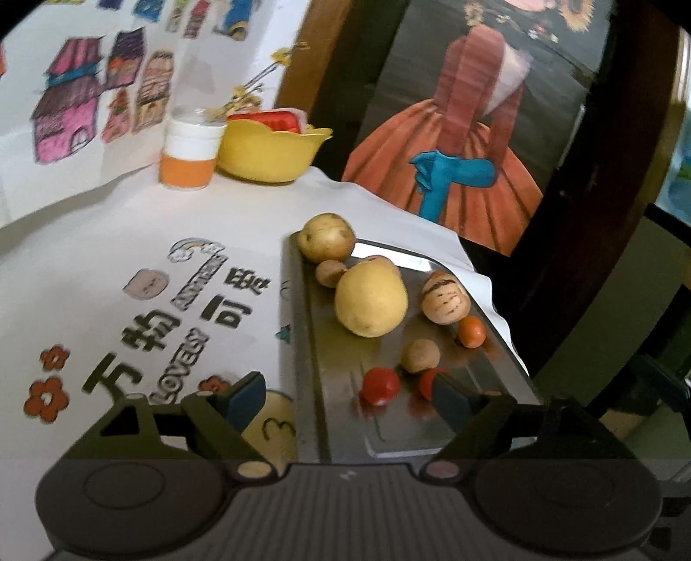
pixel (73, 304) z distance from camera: 16.5 cm.
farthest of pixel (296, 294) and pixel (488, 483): Pixel (296, 294).
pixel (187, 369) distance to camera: 17.1 cm.
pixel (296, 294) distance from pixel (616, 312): 79.9 cm.
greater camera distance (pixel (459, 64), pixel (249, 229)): Pixel (459, 64).
